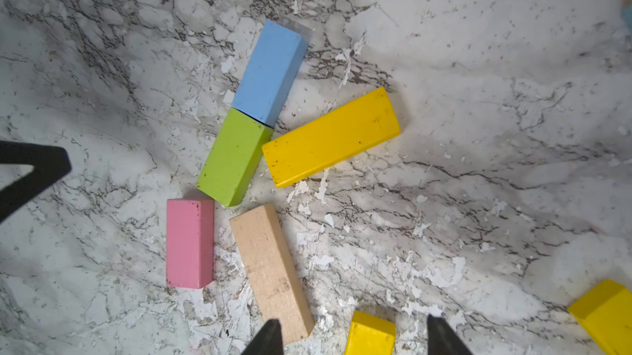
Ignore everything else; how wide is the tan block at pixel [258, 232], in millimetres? around 32 millimetres
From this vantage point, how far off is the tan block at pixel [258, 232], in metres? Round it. around 0.18 metres
